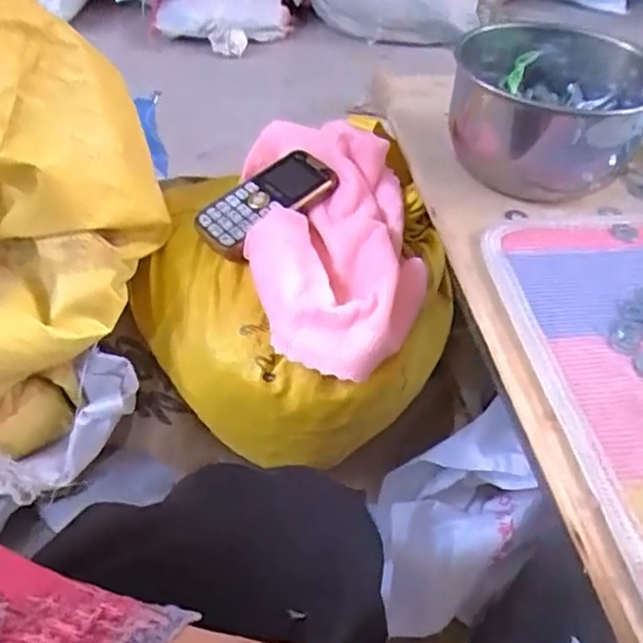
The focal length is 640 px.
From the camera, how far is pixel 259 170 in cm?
59.2

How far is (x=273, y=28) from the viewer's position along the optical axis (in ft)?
5.667

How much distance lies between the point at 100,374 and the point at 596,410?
415 millimetres

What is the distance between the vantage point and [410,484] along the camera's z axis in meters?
0.619

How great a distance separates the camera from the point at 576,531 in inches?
13.23

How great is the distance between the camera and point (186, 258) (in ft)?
1.802

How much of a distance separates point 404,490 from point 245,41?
1.392 meters

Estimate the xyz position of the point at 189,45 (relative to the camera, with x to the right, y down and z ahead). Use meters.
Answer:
(-0.362, -0.757, 1.757)

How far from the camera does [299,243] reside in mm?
522

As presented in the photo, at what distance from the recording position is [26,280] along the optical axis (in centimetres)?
51.5

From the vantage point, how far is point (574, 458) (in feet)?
1.142

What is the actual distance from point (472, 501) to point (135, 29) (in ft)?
5.407

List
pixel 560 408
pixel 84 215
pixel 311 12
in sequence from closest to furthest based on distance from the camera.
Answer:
pixel 560 408 → pixel 84 215 → pixel 311 12

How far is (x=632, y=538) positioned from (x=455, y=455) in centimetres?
25.3

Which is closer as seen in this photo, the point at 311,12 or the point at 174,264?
the point at 174,264

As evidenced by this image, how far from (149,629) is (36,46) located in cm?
39.5

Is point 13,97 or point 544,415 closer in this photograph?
point 544,415

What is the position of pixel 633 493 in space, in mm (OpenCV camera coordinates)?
(161, 89, 331)

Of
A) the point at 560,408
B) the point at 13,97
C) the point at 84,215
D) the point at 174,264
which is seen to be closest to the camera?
the point at 560,408

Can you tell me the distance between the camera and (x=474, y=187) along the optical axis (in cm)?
56.6

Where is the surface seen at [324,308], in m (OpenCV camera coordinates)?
(0.002, -0.010, 0.489)

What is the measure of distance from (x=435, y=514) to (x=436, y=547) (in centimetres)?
3.3

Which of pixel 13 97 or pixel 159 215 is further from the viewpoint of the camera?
pixel 159 215
